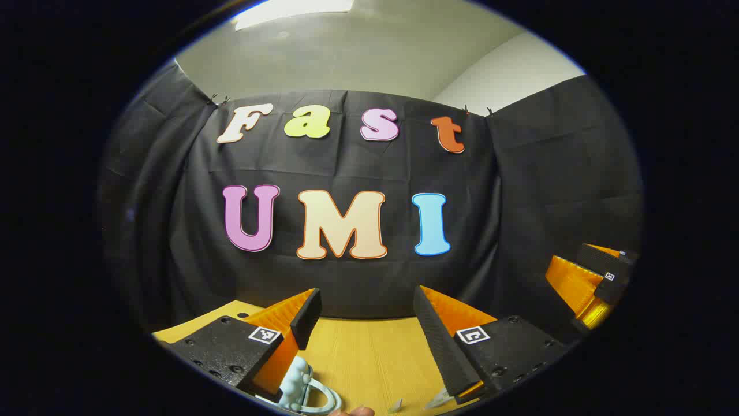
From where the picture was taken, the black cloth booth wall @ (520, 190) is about 25.0 inches away.
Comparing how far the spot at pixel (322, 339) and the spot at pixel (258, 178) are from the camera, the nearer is the spot at pixel (322, 339).
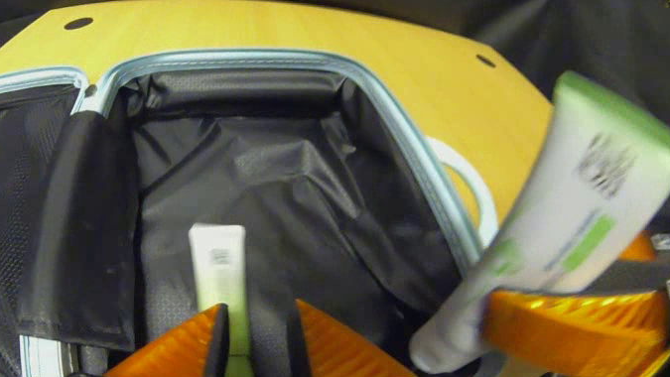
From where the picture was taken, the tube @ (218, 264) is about 7.0 inches away.
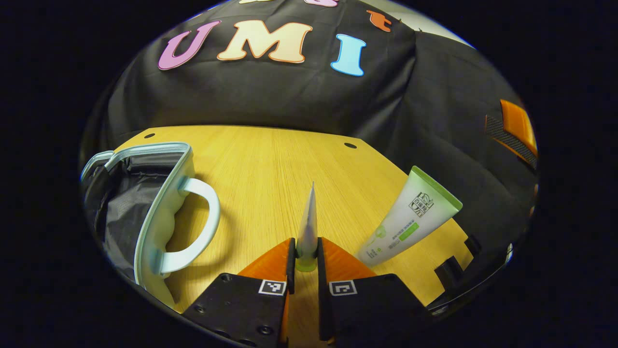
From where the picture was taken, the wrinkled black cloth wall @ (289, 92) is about 21.0 inches away.
